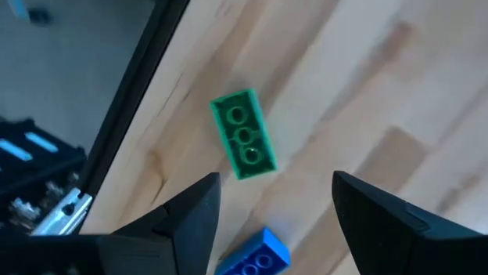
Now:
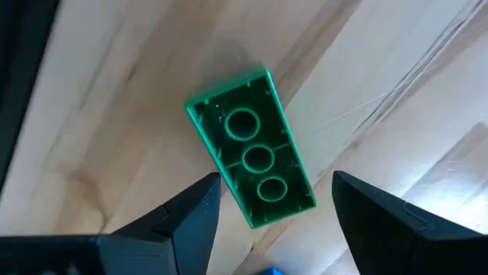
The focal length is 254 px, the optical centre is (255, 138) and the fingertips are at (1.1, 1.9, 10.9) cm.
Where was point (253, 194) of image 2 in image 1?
[240, 157]
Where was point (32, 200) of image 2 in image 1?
[125, 170]
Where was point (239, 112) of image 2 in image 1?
[235, 108]
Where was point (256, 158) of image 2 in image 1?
[242, 135]
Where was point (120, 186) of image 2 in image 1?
[175, 157]
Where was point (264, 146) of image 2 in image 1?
[246, 129]
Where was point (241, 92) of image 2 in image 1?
[237, 98]
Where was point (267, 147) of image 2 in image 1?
[248, 130]
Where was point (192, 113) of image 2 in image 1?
[213, 107]
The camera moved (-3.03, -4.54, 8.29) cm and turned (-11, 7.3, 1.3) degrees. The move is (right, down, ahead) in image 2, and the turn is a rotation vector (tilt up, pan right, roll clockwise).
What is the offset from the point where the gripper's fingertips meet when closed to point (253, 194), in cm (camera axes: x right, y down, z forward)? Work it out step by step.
Same point in image 1: (240, 157)
Lens distortion: small
Without the rotation = (240, 157) rotated by (11, -7.3, -1.3) degrees = (207, 109)
Shift in y = 109 − 194 = -85 px
Pixels from centre = 109 − 138 = -29 px
Depth = (focal length × move down − pixels from centre × move ahead) / shift = (254 × (-4.54) − (-29) × 8.29) / (-85) = (-1153.16 − (-240.41)) / (-85) = -912.75 / (-85) = 10.7 cm
Right of the camera = (x − centre x) × depth / focal length = (253 − 255) × 10.7 / 254 = -0.1 cm
Down from the camera = (y − centre y) × depth / focal length = (194 − 138) × 10.7 / 254 = 2.4 cm
From the fingertips = (right, down, depth) − fingertips = (-0.1, 2.4, 10.7) − (1.1, 1.9, 10.9) = (-1.2, 0.5, -0.2) cm
Is that point where the fingertips would close? yes
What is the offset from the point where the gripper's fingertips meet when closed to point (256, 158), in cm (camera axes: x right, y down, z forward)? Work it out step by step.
Same point in image 1: (242, 135)
Lens distortion: small
Without the rotation = (242, 135) rotated by (11, -7.3, -1.3) degrees = (208, 86)
Shift in y = 86 − 158 = -72 px
Pixels from centre = 86 − 138 = -52 px
Depth = (focal length × move down − pixels from centre × move ahead) / shift = (254 × (-4.54) − (-52) × 8.29) / (-72) = (-1153.16 − (-431.08)) / (-72) = -722.08 / (-72) = 10.0 cm
Right of the camera = (x − centre x) × depth / focal length = (256 − 255) × 10.0 / 254 = 0.0 cm
Down from the camera = (y − centre y) × depth / focal length = (158 − 138) × 10.0 / 254 = 0.8 cm
From the fingertips = (right, down, depth) − fingertips = (0.0, 0.8, 10.0) − (1.1, 1.9, 10.9) = (-1.1, -1.1, -0.9) cm
Is that point where the fingertips would close? maybe
